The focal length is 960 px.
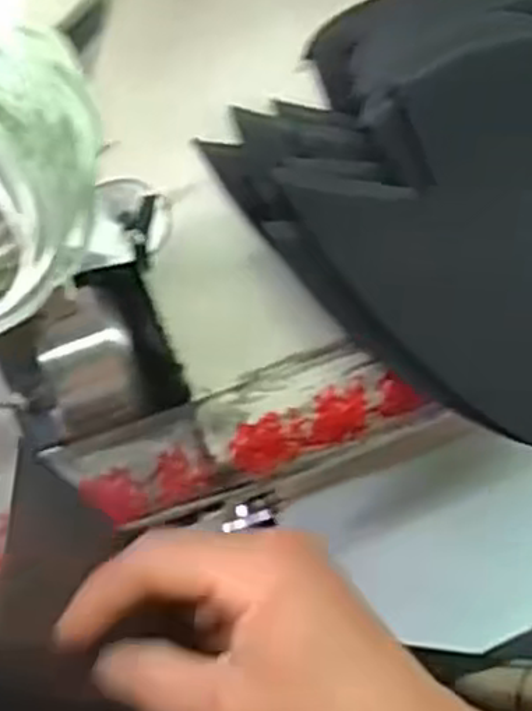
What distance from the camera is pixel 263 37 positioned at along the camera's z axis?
0.404m

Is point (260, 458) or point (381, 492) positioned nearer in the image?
point (260, 458)

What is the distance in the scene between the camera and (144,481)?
381 mm

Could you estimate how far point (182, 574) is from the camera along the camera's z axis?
0.302 metres

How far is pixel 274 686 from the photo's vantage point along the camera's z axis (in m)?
0.284

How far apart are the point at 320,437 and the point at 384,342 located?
48 mm

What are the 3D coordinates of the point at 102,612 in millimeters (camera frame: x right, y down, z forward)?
(-53, 83, 310)

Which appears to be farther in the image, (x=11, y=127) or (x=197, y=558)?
(x=197, y=558)

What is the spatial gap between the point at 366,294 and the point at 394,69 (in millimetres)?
96

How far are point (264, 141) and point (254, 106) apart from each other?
1.8 cm

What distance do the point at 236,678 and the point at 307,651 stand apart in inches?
0.98

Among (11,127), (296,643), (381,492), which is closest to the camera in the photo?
(11,127)

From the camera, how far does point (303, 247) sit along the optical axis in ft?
1.235

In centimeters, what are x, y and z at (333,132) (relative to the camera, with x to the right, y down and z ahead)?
(2.7, -9.1, 39.3)

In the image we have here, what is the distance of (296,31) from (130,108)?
78mm

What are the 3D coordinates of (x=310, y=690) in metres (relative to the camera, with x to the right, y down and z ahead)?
(0.013, 0.098, 0.281)

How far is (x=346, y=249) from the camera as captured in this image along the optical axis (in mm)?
373

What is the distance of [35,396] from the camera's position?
1.210ft

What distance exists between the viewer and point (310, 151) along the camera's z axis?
39.0 centimetres

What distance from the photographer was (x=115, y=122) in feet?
1.295

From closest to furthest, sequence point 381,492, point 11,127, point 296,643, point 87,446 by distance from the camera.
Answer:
point 11,127 < point 296,643 < point 87,446 < point 381,492

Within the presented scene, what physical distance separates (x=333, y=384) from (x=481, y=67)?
142mm

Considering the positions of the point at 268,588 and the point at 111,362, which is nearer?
the point at 268,588
